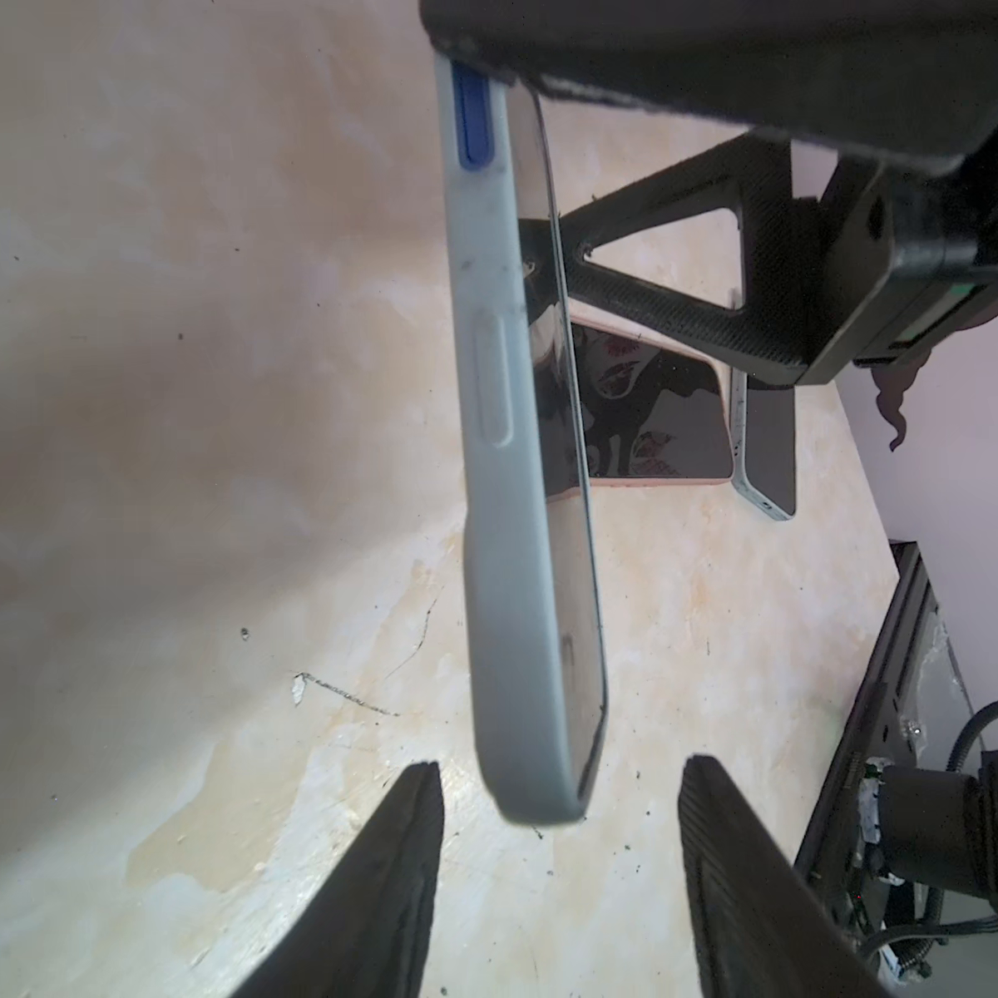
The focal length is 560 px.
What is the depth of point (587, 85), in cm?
7.6
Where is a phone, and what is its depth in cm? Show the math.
Pixel: (536, 646)
Edge pixels: (498, 82), (547, 824)
Size in the image = sqrt((547 - 498)^2 + (824 - 82)^2) = 744 px
Actual size ≈ 9.6 cm
Depth = focal length * actual size / size in the image = 560 * 9.6 / 744 = 7.2 cm
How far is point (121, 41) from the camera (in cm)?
16.0
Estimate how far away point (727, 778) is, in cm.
8.4
